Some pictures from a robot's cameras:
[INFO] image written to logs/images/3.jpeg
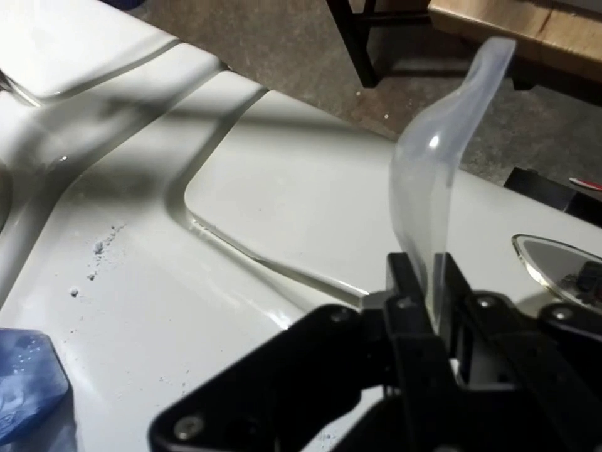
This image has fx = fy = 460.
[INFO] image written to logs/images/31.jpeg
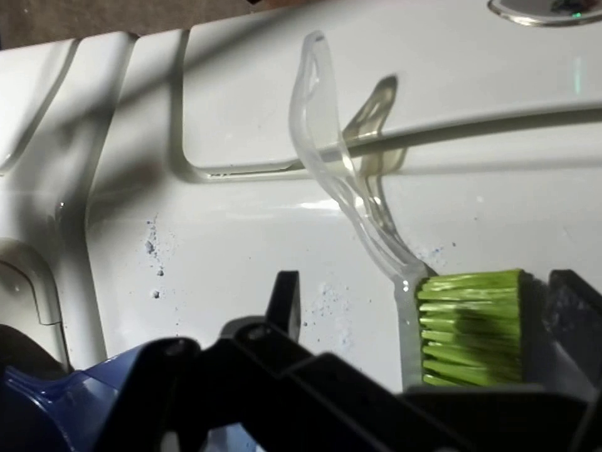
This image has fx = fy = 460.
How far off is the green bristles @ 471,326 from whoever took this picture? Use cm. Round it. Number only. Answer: 22
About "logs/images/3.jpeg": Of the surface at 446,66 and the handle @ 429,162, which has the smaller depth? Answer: handle @ 429,162
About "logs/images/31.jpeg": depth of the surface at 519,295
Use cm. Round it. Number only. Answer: 20
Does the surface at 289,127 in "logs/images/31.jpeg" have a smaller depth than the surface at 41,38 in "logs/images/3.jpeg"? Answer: Yes
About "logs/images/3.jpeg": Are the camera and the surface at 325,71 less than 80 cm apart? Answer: No
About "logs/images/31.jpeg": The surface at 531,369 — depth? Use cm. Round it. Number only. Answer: 24
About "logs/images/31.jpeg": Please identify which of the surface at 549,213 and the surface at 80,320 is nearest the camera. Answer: surface at 549,213
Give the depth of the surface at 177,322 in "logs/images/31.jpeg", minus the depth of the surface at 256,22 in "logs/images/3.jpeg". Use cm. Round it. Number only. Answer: -124
